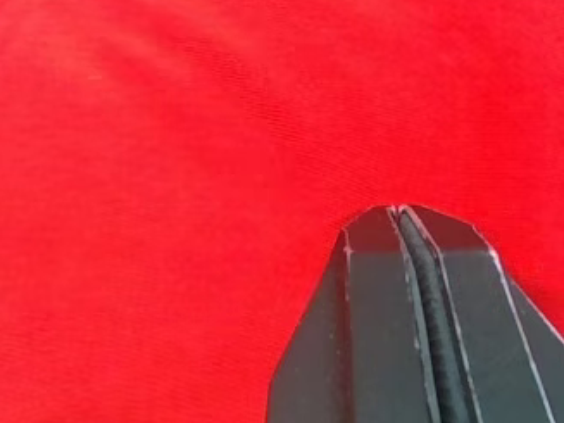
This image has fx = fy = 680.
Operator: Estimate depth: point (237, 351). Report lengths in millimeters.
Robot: 92
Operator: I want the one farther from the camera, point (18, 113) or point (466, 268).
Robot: point (18, 113)
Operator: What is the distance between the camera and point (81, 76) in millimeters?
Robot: 108
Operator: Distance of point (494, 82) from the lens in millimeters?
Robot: 104
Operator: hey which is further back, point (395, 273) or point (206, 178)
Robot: point (206, 178)
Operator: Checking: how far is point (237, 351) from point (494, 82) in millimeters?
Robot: 56
